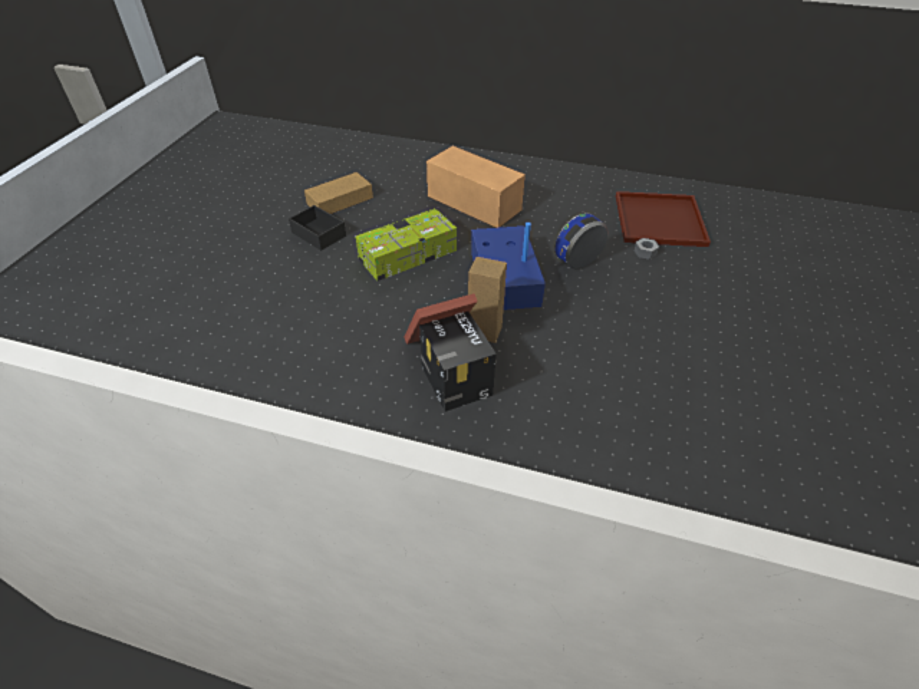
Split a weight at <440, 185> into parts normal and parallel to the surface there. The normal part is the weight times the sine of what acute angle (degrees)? approximately 0 deg
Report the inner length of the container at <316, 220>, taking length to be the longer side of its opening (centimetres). approximately 8 cm
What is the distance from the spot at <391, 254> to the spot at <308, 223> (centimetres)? approximately 22 cm
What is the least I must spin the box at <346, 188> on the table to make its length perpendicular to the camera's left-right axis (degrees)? approximately 53 deg
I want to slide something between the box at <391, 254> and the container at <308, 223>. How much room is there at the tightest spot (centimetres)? approximately 6 cm
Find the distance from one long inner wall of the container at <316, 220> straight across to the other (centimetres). approximately 5 cm
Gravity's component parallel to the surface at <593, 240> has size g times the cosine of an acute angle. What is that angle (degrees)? approximately 0 deg
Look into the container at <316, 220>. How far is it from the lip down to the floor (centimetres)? approximately 3 cm
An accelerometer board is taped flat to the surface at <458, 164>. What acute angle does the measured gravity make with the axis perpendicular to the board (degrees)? approximately 1 deg
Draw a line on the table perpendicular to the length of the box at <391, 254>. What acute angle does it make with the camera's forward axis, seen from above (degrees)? approximately 33 deg
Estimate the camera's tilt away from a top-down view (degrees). approximately 44 deg
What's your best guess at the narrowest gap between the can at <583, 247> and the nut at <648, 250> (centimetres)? approximately 6 cm
